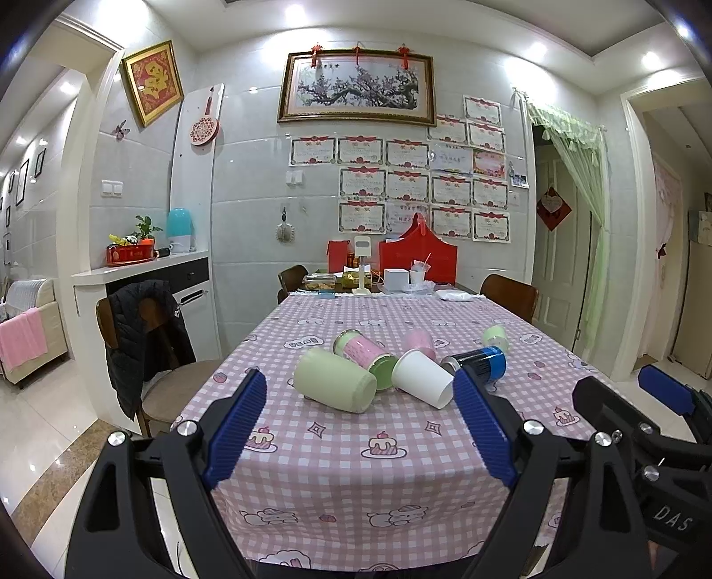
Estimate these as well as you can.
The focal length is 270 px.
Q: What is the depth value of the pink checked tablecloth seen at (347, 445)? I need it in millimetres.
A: 309 mm
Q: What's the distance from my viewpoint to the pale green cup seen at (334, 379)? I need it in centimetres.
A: 36.3 cm
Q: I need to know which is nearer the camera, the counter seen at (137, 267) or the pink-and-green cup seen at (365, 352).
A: the pink-and-green cup
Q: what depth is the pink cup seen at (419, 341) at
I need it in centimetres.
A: 51.4 cm
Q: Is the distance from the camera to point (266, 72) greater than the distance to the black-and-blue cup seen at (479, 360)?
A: yes
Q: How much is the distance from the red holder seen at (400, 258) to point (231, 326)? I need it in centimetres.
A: 117.6 cm
